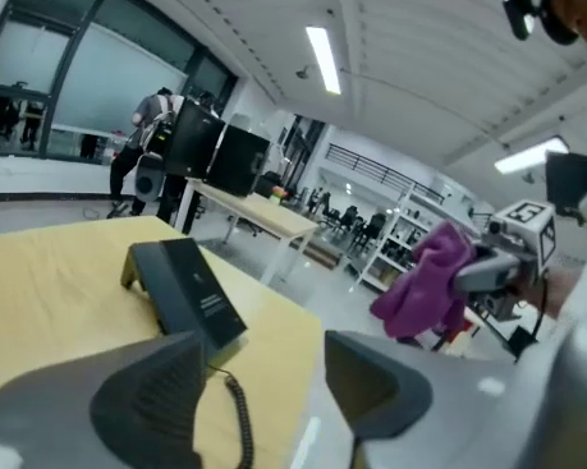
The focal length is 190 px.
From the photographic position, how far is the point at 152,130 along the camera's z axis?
128.6 cm

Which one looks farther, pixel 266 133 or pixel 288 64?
pixel 266 133

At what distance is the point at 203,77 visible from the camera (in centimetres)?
235.9

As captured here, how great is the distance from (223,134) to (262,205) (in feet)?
2.013

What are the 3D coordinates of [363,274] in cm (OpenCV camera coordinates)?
(115.3, 63.4, 308.2)

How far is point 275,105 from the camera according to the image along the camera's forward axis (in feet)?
12.307

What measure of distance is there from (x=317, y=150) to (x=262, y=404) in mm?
5381

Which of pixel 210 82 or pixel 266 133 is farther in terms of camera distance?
pixel 266 133

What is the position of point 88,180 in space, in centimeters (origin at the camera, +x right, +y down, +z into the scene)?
(-223.8, -64.7, 139.7)

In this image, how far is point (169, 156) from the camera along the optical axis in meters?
0.915

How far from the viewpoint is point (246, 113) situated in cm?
316.7

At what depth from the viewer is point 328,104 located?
3.264m

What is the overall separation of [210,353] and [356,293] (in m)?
2.776

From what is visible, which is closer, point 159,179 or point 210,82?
point 159,179

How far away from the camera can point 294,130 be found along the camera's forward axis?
4.600 meters

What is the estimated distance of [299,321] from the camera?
385 millimetres

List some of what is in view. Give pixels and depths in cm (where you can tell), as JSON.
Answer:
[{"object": "phone", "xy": [187, 288], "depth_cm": 23.3}, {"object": "cord", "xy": [247, 436]}]

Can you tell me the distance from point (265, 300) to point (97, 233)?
41.1cm
